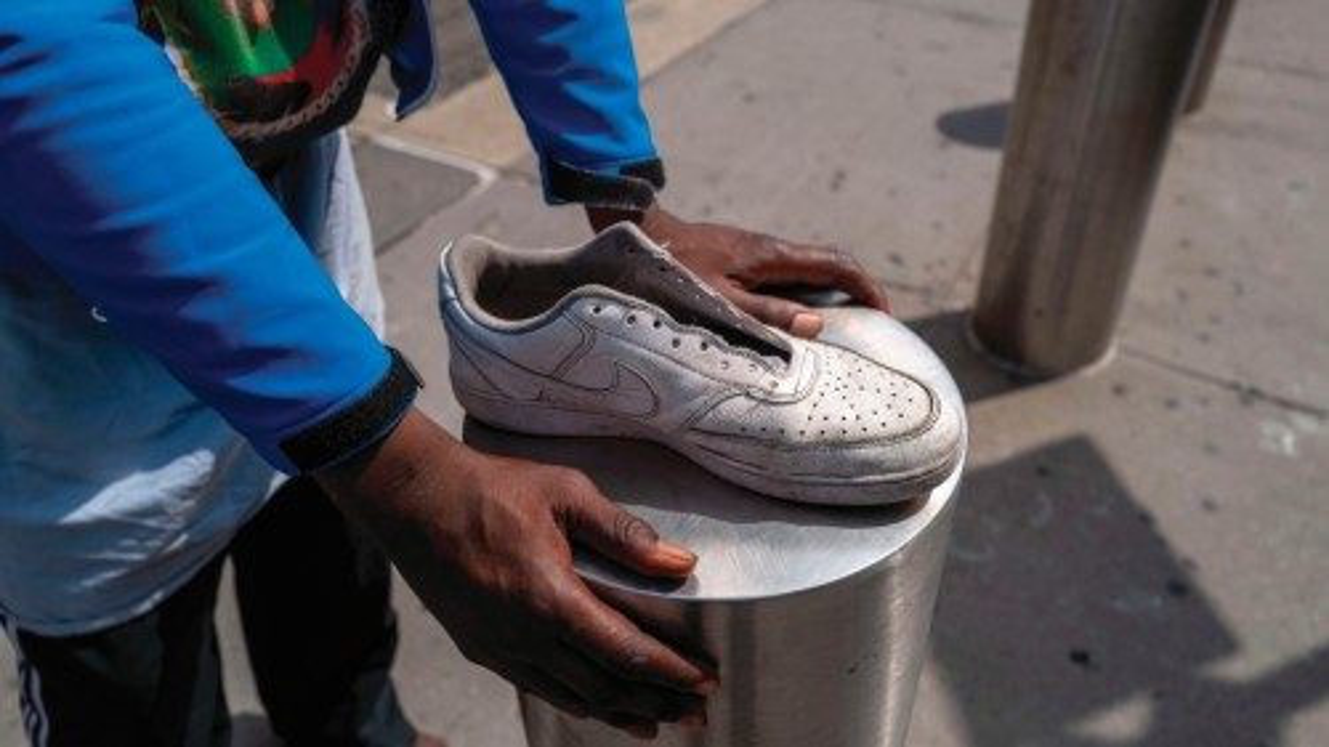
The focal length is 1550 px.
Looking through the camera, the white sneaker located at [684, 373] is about 81.5 centimetres away.
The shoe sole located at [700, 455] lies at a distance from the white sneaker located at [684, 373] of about 5.2 centimetres.
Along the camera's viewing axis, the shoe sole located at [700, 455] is 84.0 centimetres out.
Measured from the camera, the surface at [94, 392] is 87.6 centimetres away.
